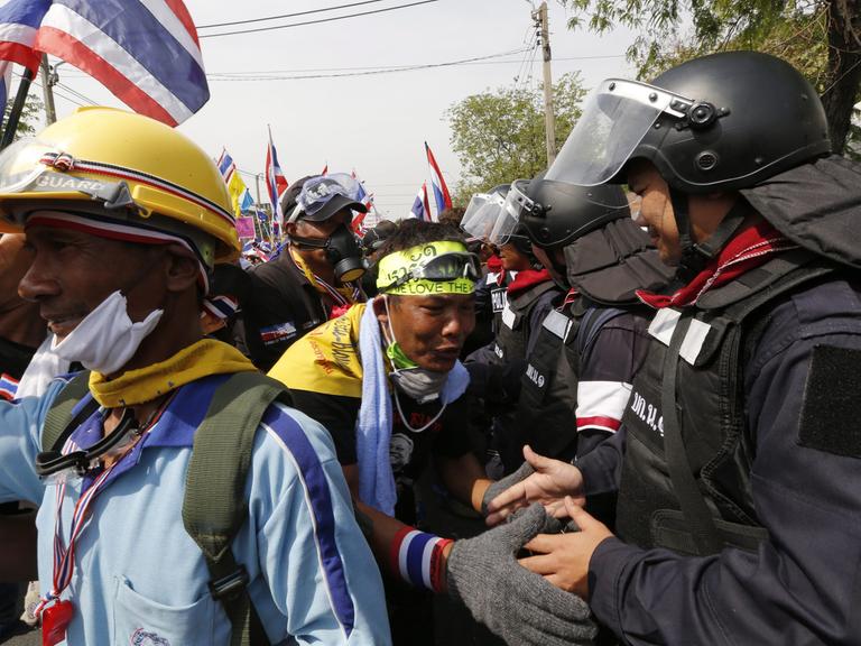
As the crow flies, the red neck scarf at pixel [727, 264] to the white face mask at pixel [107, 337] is 28.9 inches.
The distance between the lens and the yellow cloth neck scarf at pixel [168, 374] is 34.1 inches.
